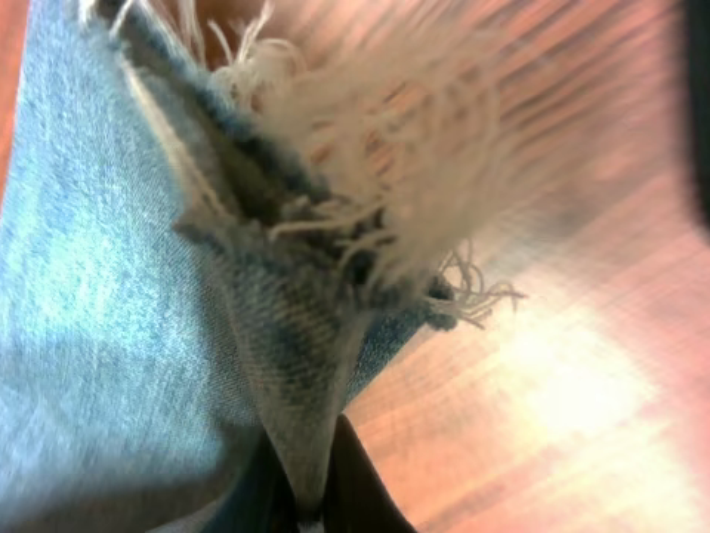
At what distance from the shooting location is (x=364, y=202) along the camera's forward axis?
165 mm

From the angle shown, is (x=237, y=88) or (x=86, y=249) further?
(x=86, y=249)

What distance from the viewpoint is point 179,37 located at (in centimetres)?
15.2

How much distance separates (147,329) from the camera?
0.185 m

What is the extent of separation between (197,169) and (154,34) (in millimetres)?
45

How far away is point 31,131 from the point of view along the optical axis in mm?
166

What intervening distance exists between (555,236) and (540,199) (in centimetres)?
1.5

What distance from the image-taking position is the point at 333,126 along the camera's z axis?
16.2 centimetres

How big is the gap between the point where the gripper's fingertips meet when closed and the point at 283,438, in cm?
1.8

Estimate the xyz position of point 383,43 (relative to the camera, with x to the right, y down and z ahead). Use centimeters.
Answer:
(0.9, -6.9, 15.0)

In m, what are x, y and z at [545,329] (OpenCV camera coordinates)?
(0.070, 0.023, 0.187)

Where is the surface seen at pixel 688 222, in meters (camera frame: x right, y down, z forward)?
(0.106, -0.014, 0.164)

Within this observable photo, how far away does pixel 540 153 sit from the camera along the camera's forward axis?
6.26 inches

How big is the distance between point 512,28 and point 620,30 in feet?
0.095

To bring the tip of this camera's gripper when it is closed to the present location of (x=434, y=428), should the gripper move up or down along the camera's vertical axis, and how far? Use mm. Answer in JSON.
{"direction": "down", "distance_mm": 37}

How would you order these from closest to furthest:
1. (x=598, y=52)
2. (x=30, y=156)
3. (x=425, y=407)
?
(x=598, y=52) < (x=30, y=156) < (x=425, y=407)

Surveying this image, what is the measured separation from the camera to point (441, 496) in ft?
0.765

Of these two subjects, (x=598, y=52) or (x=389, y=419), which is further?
(x=389, y=419)

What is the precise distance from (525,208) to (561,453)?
0.113 meters

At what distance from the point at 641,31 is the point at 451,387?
13.8 cm

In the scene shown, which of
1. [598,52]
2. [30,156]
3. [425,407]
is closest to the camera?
[598,52]

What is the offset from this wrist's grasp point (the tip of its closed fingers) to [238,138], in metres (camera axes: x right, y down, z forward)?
(-0.029, -0.078, 0.065)

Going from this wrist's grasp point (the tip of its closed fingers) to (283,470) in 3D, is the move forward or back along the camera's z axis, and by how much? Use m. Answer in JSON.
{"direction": "back", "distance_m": 0.027}

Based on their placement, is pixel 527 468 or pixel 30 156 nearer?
pixel 30 156

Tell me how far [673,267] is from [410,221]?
8.9 centimetres

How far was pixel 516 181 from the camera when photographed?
164 millimetres

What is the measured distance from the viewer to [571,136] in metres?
0.156
